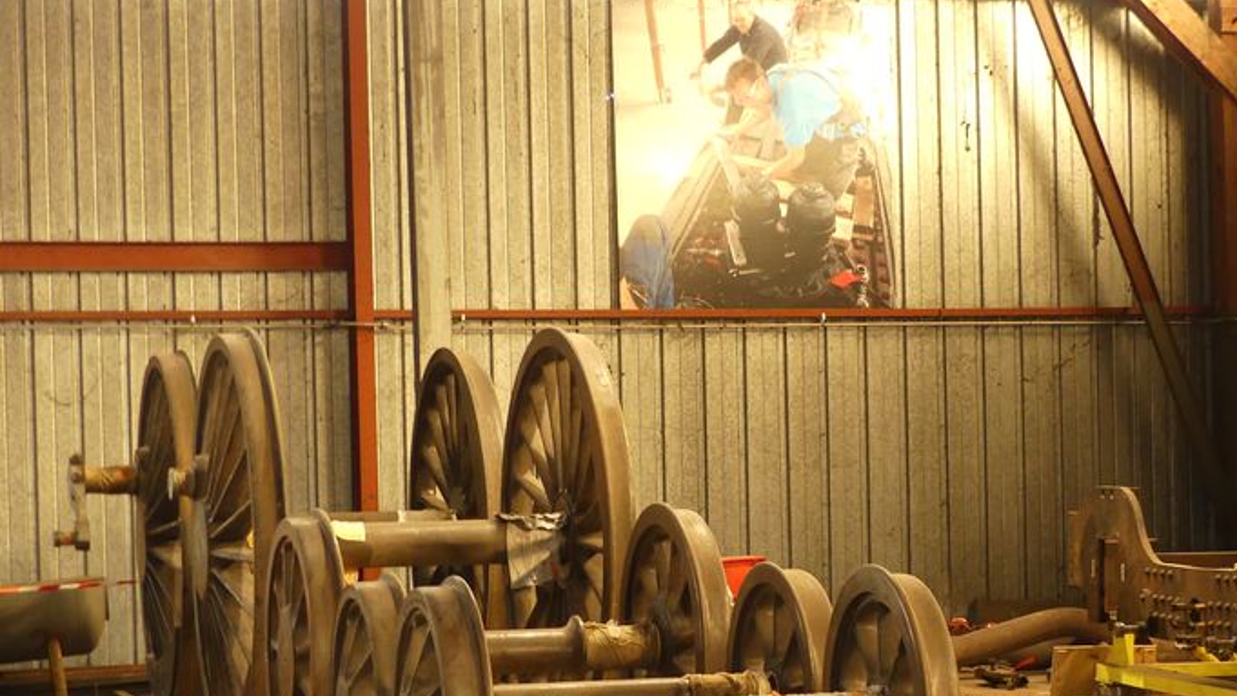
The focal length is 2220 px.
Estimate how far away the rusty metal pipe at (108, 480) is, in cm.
1200.8
